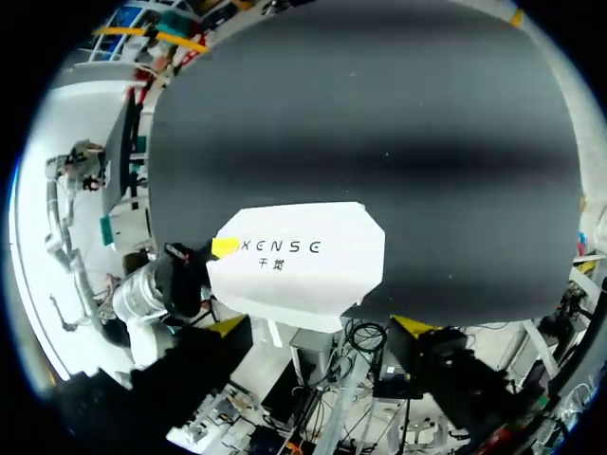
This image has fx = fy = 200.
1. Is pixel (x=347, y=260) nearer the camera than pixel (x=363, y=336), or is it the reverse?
pixel (x=347, y=260)
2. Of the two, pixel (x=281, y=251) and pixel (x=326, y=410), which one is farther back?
pixel (x=326, y=410)
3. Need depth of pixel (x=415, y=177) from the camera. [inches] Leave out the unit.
9.5
